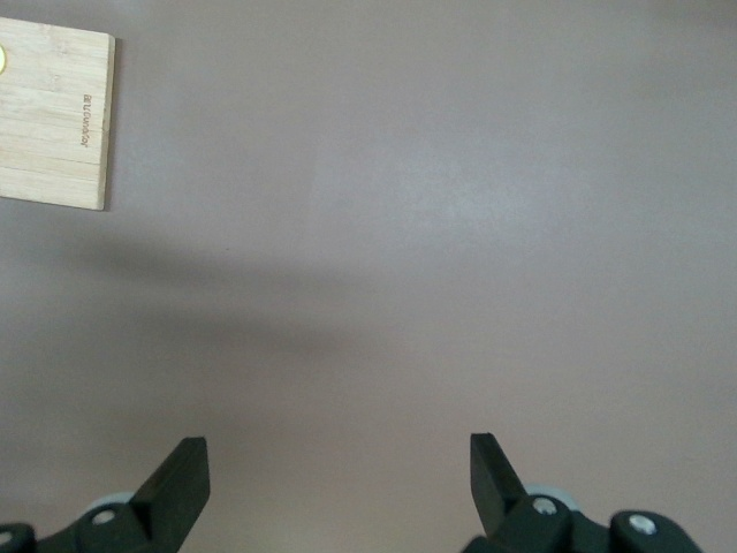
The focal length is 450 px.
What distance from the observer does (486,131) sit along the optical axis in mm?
613

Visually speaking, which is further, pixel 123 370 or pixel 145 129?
pixel 123 370

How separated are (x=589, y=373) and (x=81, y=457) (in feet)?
2.575

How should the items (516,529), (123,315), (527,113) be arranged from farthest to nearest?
(123,315) → (527,113) → (516,529)

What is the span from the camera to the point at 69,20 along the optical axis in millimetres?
608

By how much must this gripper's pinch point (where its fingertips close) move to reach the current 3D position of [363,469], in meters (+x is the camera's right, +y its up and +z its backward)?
(-0.001, -0.232, -0.514)

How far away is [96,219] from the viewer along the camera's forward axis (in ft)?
2.105

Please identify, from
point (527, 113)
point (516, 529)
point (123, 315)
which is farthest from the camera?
point (123, 315)

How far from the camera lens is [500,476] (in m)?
0.120

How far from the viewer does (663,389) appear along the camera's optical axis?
0.651 m

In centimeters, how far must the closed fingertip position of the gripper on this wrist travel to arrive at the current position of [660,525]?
10.1

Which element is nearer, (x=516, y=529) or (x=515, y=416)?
(x=516, y=529)

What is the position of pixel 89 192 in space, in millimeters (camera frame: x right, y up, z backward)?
(-395, 120, -619)

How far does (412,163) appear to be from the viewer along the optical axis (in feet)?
2.038

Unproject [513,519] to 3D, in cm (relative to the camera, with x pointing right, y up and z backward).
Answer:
(3.4, -5.7, -10.5)

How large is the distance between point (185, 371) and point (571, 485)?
1.998 feet

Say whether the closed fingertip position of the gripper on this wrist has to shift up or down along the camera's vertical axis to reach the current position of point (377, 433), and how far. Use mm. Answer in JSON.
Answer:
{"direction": "down", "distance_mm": 174}

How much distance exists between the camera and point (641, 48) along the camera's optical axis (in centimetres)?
59.4

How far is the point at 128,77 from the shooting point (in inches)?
24.26

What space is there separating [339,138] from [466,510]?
58.8 centimetres

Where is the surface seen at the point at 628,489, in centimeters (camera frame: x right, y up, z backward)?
(39.0, -32.0, -67.1)

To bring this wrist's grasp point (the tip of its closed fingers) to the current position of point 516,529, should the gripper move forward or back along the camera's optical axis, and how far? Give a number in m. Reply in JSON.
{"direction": "back", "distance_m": 0.064}

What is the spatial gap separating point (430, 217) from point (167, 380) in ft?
1.510

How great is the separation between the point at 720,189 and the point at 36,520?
1.138m

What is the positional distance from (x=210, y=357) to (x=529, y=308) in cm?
47.4

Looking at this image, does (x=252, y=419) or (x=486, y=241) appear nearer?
(x=486, y=241)

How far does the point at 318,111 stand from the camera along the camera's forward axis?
0.616 metres
